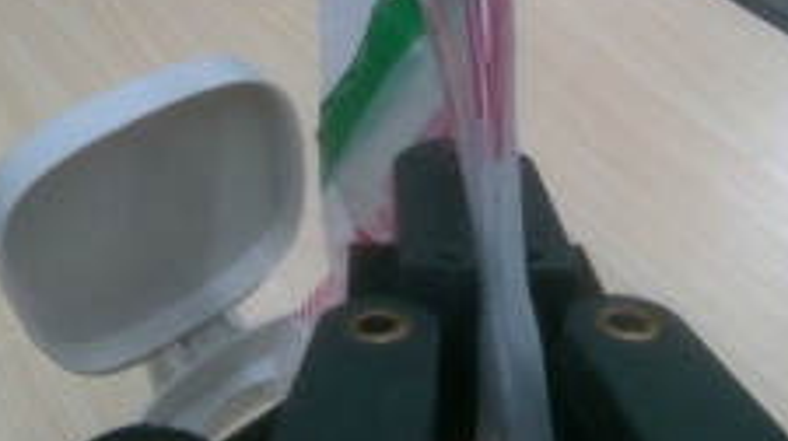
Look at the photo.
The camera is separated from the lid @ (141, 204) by 17 cm.
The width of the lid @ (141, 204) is 7 cm.
